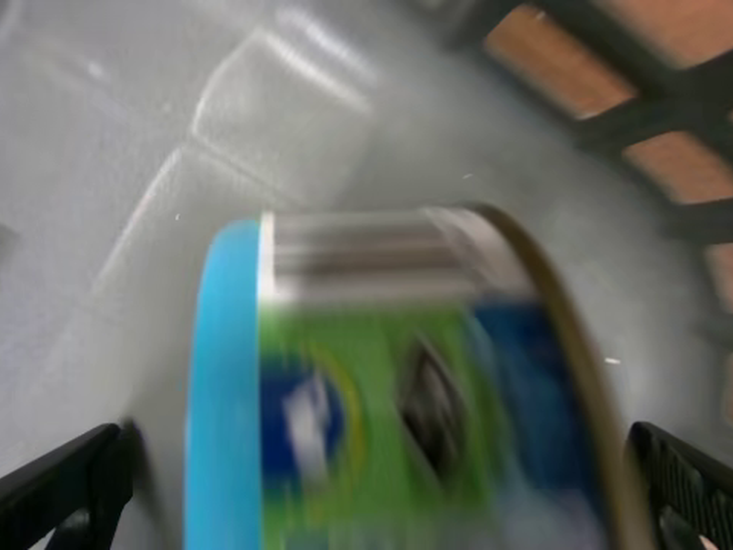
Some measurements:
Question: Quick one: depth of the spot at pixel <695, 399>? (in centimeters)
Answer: 11.0 cm

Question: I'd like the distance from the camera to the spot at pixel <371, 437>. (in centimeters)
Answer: 6.3 cm

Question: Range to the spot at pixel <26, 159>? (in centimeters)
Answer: 9.6 cm

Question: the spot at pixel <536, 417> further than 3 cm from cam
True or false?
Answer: True

